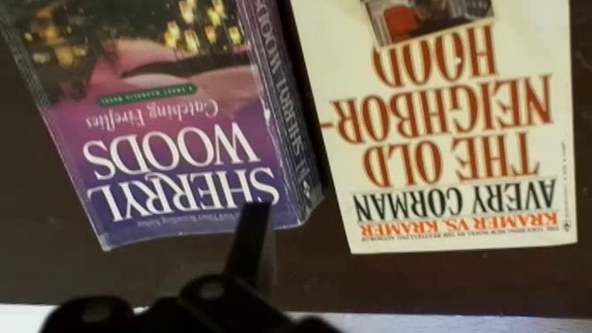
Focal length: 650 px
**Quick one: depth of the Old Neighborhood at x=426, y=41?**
~10.2 inches.

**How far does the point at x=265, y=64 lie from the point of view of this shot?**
~10.8 inches.

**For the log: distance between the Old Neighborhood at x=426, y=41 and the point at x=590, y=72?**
~2.9 inches.

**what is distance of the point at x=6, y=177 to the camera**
~15.0 inches.

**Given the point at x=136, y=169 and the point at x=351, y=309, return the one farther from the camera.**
The point at x=351, y=309.

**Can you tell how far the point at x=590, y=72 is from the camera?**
~10.5 inches.

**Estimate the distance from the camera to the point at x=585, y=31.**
~10.2 inches.

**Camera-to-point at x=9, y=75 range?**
~13.4 inches.

